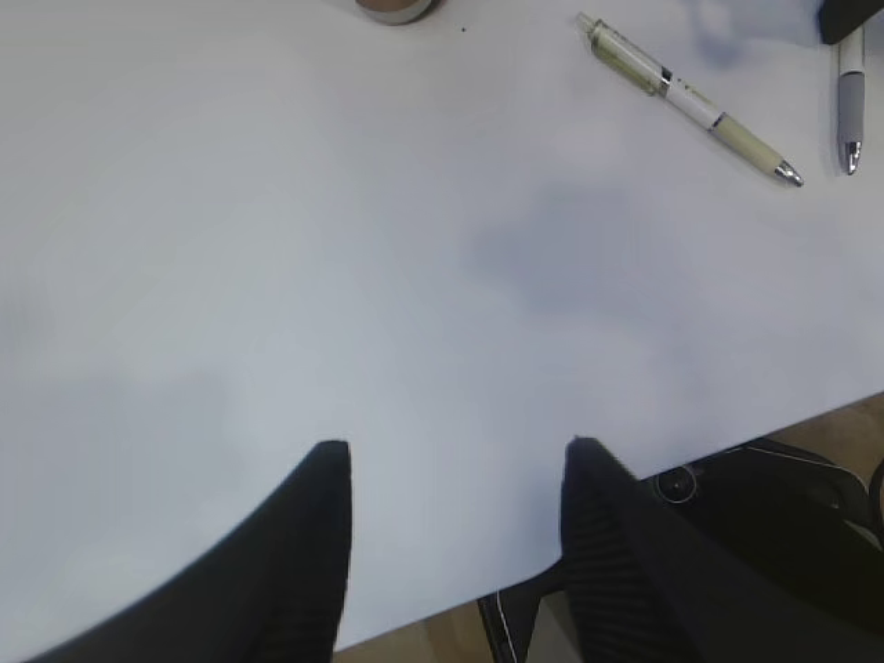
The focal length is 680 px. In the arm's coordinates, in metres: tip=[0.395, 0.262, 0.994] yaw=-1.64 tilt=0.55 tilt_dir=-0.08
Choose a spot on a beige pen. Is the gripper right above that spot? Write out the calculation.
Beige pen: pixel (612, 47)
Going straight down, the gripper lands at: (446, 454)
Gap right in the image ≈ 0.086 m
Gap up in the image ≈ 0.211 m
Image right, in the arm's axes = (cos(yaw), sin(yaw)) = (cos(-1.64), sin(-1.64)) = (-0.069, -0.998)
Image up, in the arm's axes = (-sin(yaw), cos(yaw)) = (0.998, -0.069)
Move = gap right × image right + gap up × image up = 0.086 × (-0.069, -0.998) + 0.211 × (0.998, -0.069) = (0.205, -0.100) m
Goal = tip + move = (0.395, 0.262) + (0.205, -0.100) = (0.600, 0.162) m
Distance to move = √(0.205² + (-0.100)²) = 0.228 m
Lined up (within 0.02 m)? 0.228 ≥ 0.02, so no
